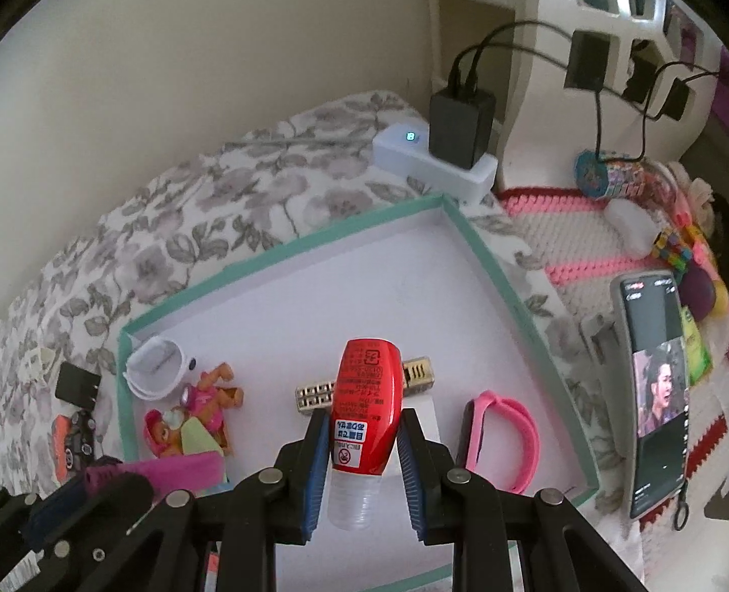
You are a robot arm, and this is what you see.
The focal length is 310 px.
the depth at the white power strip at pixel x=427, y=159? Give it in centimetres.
About 25.2 centimetres.
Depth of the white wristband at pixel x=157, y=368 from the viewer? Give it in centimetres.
Depth: 21.1 centimetres.
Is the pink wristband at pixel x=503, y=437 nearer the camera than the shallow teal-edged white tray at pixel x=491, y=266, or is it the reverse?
Going with the pink wristband.
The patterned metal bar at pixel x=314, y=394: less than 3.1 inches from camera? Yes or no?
No
